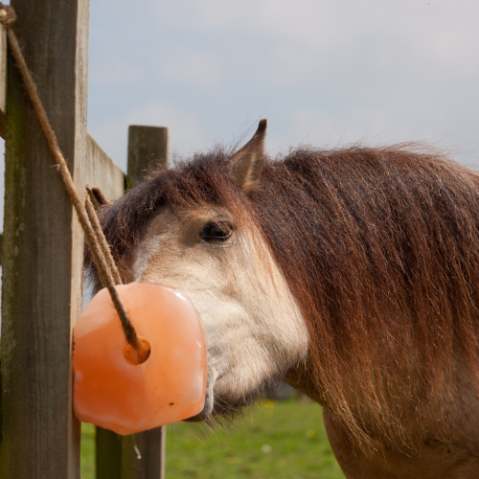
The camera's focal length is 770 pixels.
The orange salt block seen at (123, 371) is approximately 171 mm in width.
